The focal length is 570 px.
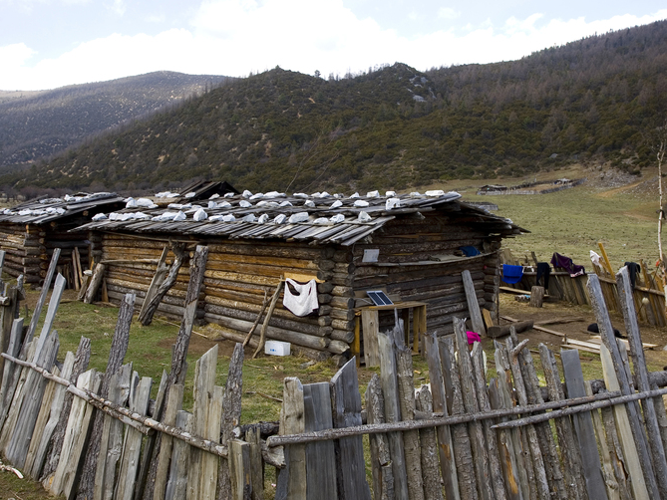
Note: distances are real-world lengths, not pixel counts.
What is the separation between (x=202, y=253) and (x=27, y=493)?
3.79 m

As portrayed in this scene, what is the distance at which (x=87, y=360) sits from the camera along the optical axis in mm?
5150

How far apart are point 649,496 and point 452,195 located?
7.94 m

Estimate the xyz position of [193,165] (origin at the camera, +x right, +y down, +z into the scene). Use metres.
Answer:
(-12.63, -7.65, 52.02)

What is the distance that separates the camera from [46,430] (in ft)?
17.0

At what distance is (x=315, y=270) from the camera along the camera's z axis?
10834mm

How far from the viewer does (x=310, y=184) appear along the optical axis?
31017 millimetres

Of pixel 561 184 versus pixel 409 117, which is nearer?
pixel 561 184

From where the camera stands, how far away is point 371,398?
150 inches

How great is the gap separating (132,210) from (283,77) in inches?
2120

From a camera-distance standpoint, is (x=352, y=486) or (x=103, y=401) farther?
(x=103, y=401)

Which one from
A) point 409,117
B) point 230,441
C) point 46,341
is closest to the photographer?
point 230,441

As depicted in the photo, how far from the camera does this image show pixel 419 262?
11876mm

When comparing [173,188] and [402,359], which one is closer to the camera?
[402,359]

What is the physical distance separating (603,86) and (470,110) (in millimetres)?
20044

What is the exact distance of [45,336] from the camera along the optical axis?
17.9 feet

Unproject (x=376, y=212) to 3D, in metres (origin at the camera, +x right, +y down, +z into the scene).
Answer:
(0.82, -0.71, 10.76)

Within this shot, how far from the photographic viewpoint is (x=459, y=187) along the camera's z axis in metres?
44.8

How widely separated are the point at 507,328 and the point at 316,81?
58.2 metres

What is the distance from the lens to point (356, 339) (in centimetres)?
1042

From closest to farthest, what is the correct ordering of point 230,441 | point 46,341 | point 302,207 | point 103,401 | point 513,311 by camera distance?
point 230,441, point 103,401, point 46,341, point 302,207, point 513,311

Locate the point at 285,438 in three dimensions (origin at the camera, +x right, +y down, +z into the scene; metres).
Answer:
(-0.30, 1.19, 3.62)

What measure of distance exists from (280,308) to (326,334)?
56.1 inches
